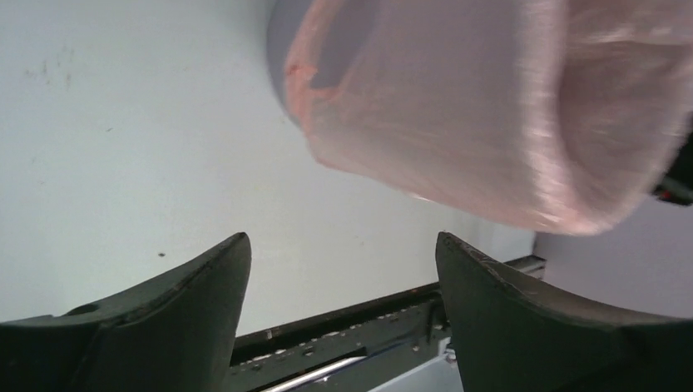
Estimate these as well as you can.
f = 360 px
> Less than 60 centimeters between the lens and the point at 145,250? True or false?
True
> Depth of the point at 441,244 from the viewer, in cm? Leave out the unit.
14.6
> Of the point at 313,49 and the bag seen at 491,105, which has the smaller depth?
bag seen at 491,105
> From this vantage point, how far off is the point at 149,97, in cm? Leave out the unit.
29.5
